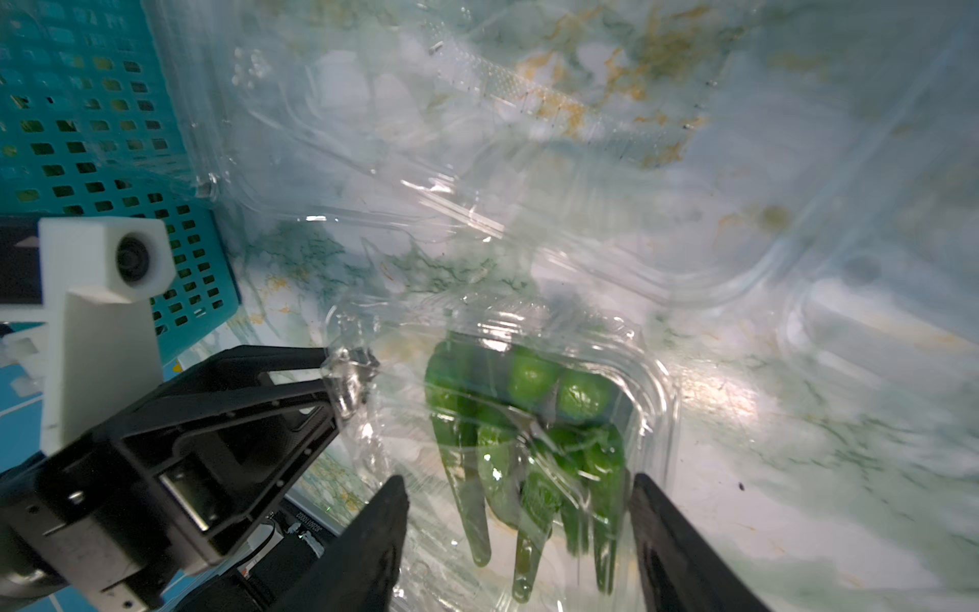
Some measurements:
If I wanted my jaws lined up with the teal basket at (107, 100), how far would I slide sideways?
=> 0.246 m left or so.
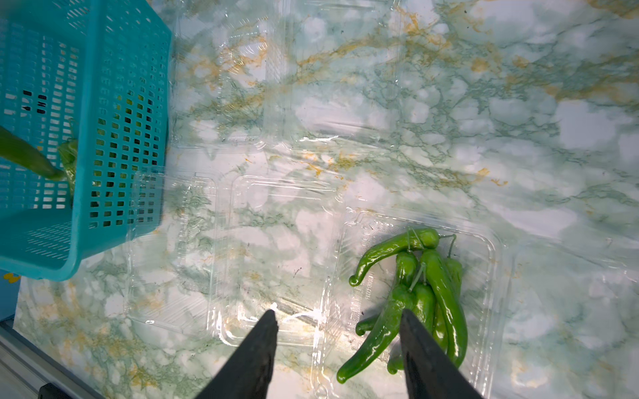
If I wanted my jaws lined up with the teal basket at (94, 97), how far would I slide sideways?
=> 0.244 m left or so.
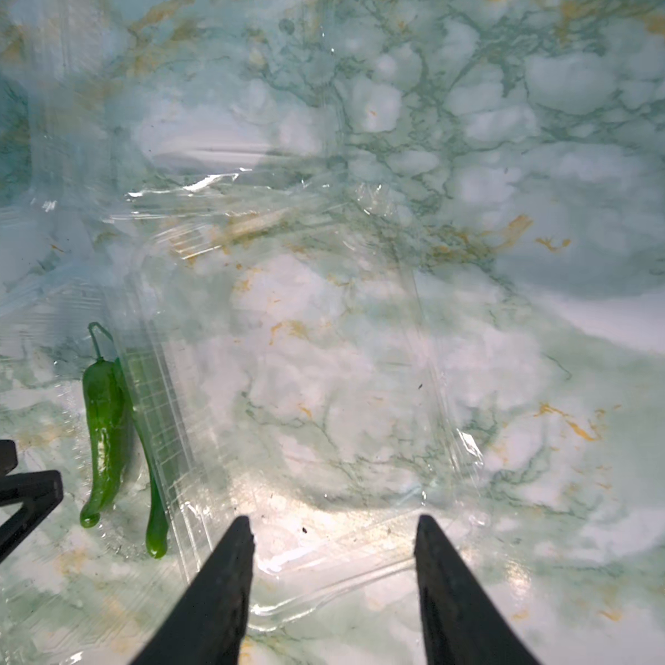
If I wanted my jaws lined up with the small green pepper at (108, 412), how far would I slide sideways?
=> 0.124 m left or so.
